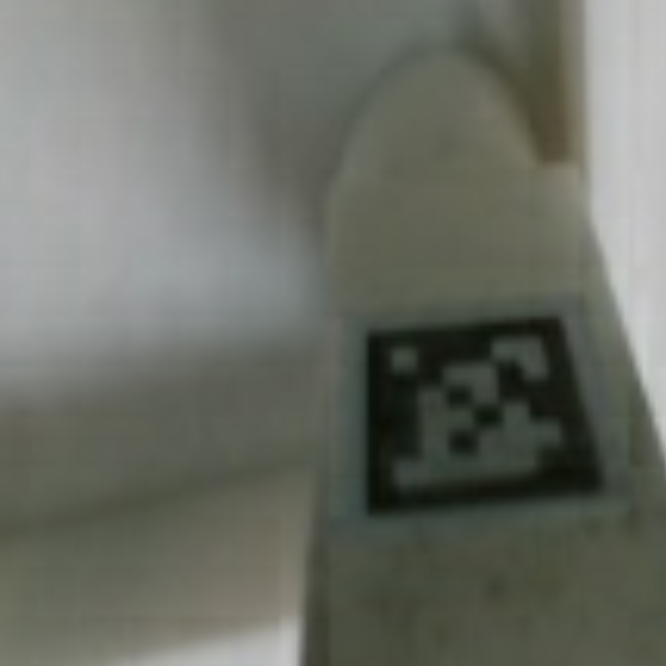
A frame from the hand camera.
The camera's distance to the point at (283, 650) comes out to 142 mm.
The distance between the lens and the point at (252, 28) is 148 mm.
The image puts the point at (389, 65) at a depth of 148 mm.
The range from the camera to the point at (457, 326) is 94 mm.
By my estimate, the point at (482, 482) is 80 mm from the camera.
The point at (96, 264) has a depth from the camera of 158 mm.
From the viewpoint of this photo, the point at (115, 631) is 147 mm away.
